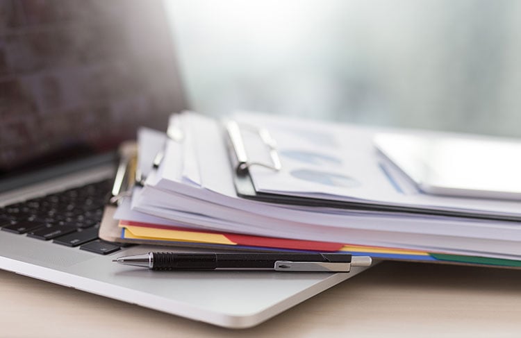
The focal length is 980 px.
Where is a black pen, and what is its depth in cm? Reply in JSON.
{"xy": [248, 262], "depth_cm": 52.7}
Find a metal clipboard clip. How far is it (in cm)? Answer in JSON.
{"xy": [125, 172], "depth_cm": 70.6}
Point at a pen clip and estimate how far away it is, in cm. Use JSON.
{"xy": [311, 266], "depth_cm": 53.1}
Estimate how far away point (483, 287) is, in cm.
57.5
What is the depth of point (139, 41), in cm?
90.5
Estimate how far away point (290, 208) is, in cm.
54.9
